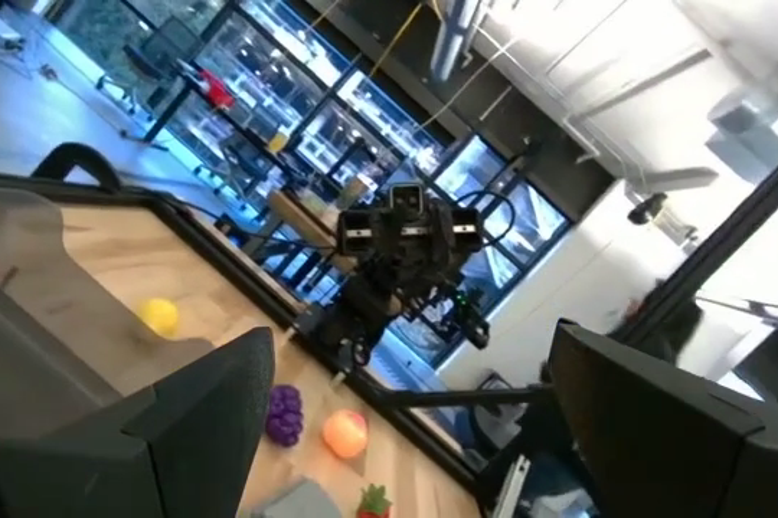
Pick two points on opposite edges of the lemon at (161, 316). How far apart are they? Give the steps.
True span ≈ 3.7 cm
Edges: (141, 306), (177, 324)
Span in the image = √((177 − 141)² + (324 − 306)²) = 40 px
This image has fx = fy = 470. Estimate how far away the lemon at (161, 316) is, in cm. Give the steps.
Distance from the camera = focal length × true span ÷ span in the image = 470 × 3.7 ÷ 40 = 43.5 cm
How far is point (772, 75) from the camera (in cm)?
272.4
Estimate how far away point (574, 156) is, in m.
4.51
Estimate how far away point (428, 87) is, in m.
4.58
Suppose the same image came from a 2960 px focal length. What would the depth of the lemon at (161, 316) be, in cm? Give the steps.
Distance from the camera = focal length × true span ÷ span in the image = 2960 × 3.7 ÷ 40 = 273.8 cm
